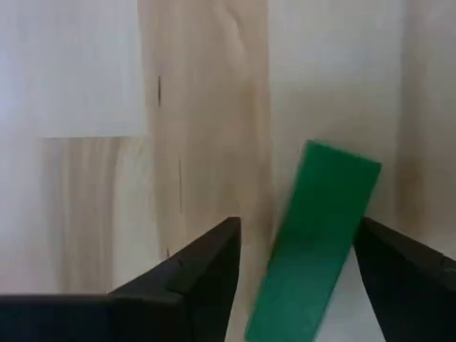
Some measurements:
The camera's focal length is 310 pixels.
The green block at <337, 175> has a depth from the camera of 10.0 cm.
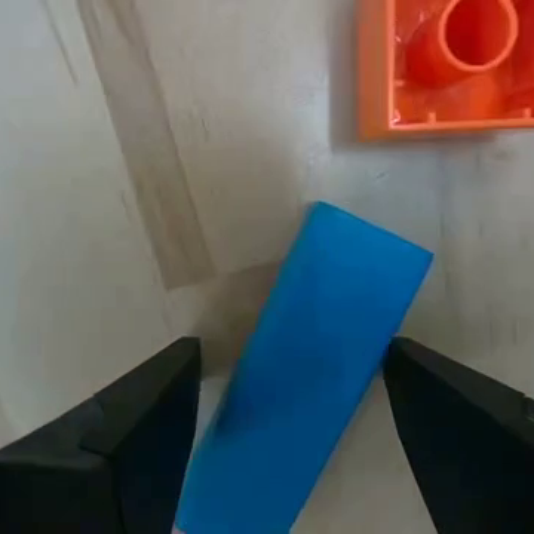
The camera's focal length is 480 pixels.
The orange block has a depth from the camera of 8.1 cm.
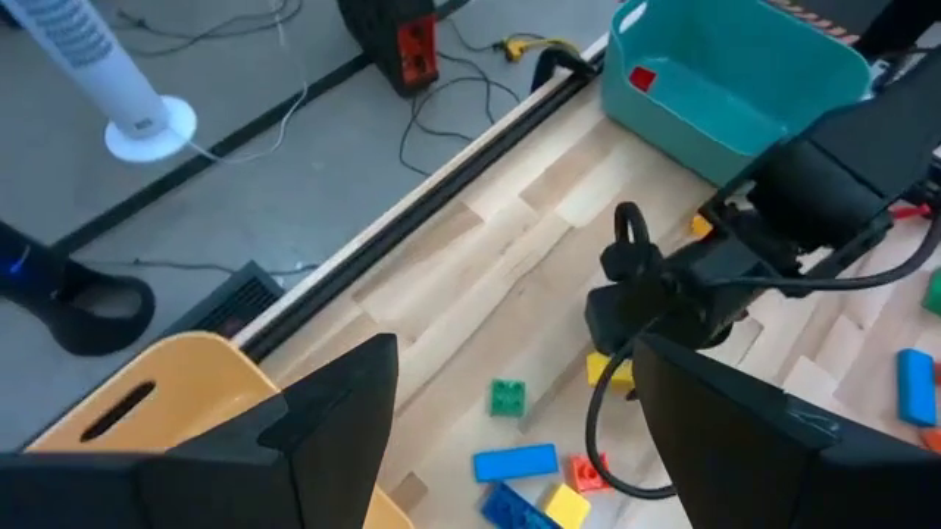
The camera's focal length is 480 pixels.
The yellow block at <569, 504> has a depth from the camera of 40.6 cm.
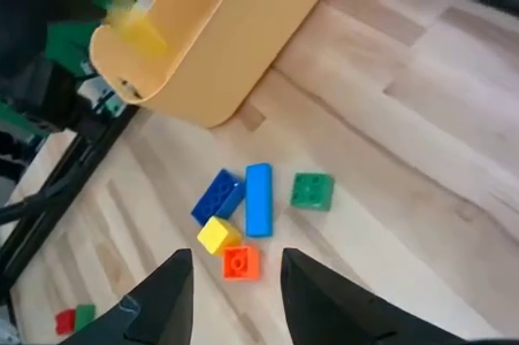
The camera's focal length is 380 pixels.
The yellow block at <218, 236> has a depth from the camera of 38.5 cm.
